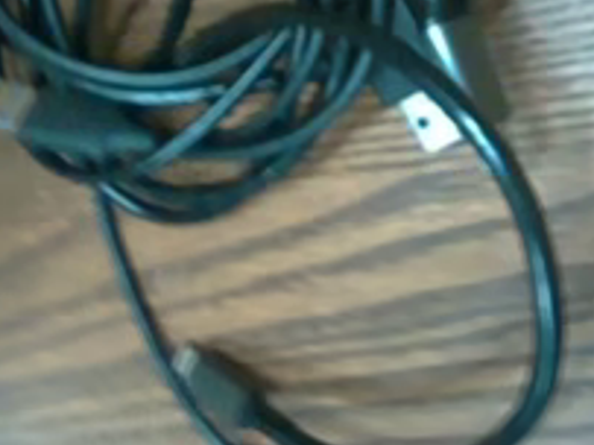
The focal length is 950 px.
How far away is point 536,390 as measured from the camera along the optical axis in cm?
19.2

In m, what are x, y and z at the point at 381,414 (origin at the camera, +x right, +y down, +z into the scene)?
(0.018, 0.044, 0.224)

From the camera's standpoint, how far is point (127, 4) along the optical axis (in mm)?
240

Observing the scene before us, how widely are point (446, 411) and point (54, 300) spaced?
12.1 centimetres

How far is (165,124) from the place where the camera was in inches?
9.01

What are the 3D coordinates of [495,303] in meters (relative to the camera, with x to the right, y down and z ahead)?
(0.040, 0.016, 0.205)

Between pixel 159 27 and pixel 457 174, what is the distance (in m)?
0.084

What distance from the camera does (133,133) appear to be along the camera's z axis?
0.221 metres

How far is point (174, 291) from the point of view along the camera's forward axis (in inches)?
9.87

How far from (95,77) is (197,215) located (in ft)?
0.139

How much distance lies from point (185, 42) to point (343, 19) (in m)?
0.052

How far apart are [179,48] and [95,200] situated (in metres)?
0.056

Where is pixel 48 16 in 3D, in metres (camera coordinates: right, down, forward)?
(-0.062, -0.052, 0.230)

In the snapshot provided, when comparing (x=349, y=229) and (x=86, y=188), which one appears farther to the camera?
(x=86, y=188)

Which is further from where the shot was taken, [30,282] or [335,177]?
[30,282]

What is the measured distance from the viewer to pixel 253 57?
20.3cm

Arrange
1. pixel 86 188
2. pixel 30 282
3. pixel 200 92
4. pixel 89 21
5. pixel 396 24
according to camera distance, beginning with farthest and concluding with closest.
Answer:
pixel 30 282 → pixel 86 188 → pixel 89 21 → pixel 200 92 → pixel 396 24

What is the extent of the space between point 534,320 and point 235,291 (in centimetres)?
7.4

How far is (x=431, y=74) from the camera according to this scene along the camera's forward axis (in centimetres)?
18.1

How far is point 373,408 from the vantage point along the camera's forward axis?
22.6 centimetres

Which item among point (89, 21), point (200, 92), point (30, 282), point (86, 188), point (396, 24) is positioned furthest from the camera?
point (30, 282)

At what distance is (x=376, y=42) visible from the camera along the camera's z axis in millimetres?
183
